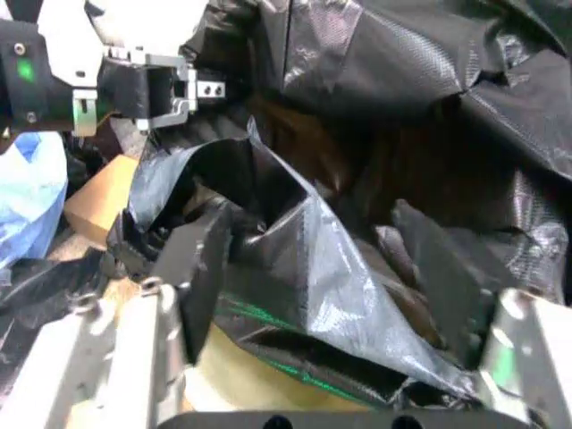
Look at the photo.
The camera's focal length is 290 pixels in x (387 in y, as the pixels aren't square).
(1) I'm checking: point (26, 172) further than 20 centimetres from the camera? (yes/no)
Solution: yes
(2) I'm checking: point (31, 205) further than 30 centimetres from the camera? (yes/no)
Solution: yes
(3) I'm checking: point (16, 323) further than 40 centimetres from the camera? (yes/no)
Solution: yes
